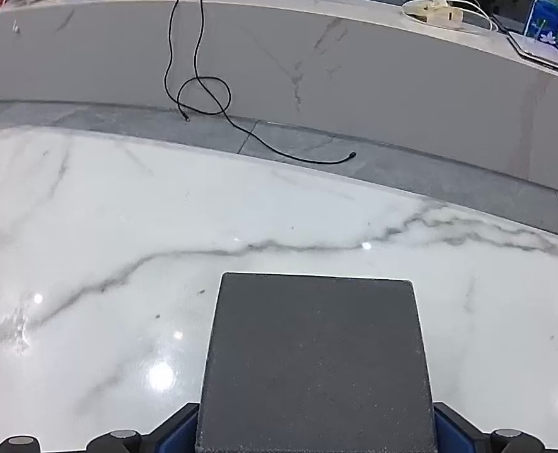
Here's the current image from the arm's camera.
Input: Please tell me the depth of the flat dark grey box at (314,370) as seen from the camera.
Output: Approximately 12.1 cm.
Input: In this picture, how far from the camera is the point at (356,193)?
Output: Approximately 27.0 cm.
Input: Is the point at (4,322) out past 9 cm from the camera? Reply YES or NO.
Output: YES.
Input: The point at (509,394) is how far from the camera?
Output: Approximately 17.1 cm.
